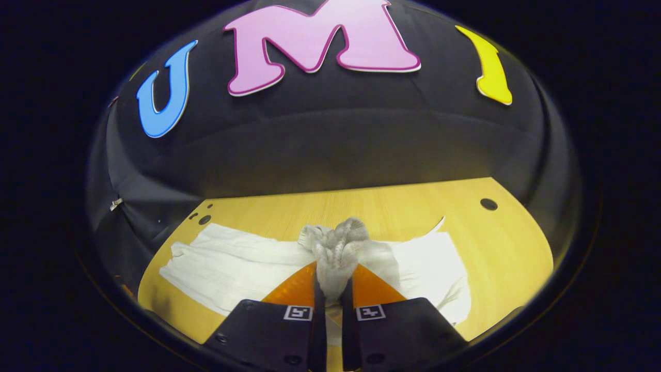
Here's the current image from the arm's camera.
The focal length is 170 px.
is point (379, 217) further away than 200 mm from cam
Yes.
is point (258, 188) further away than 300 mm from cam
Yes.
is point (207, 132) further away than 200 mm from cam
Yes.
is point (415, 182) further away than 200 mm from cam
Yes.
